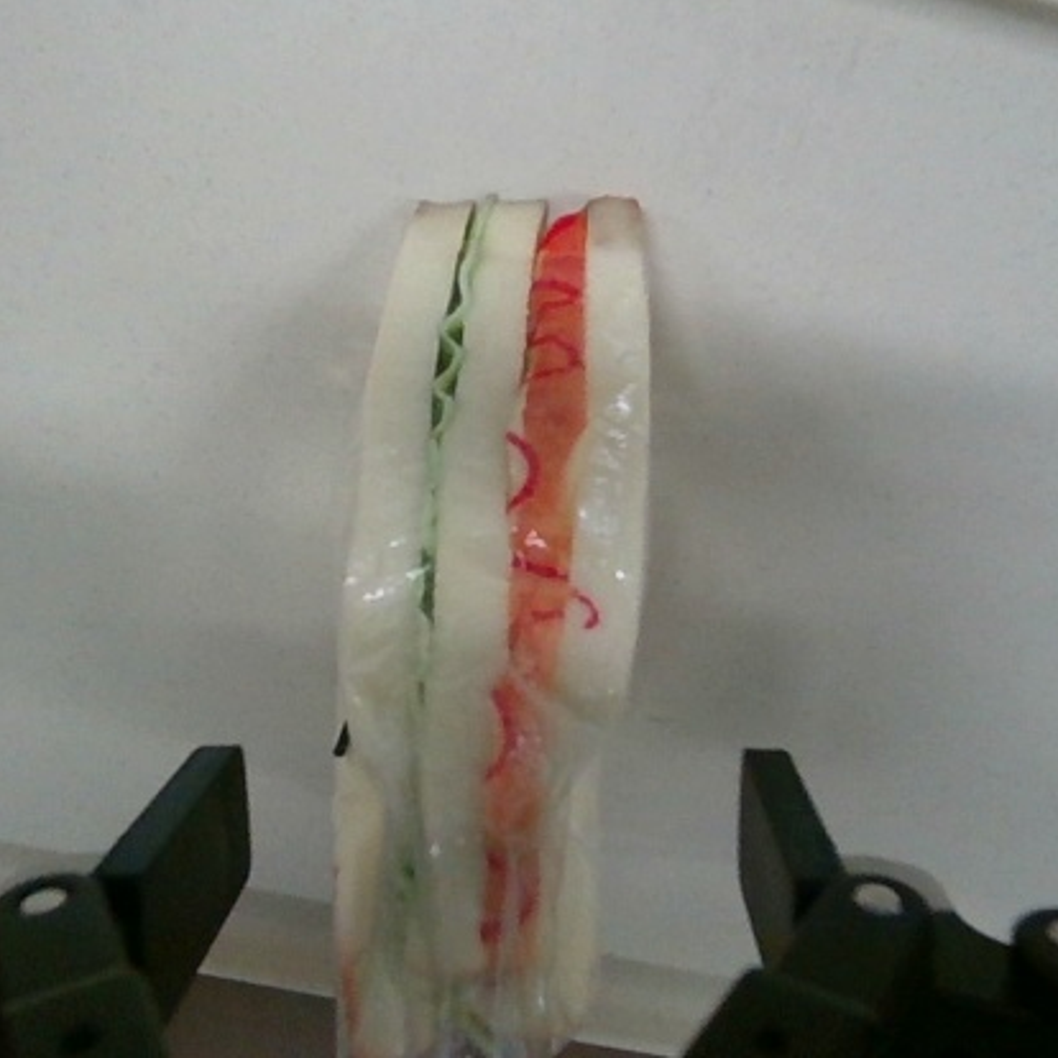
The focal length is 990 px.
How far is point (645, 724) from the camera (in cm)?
24.0
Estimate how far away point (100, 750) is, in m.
0.24
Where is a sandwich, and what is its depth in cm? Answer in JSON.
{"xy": [494, 624], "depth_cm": 15.6}
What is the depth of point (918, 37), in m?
0.19
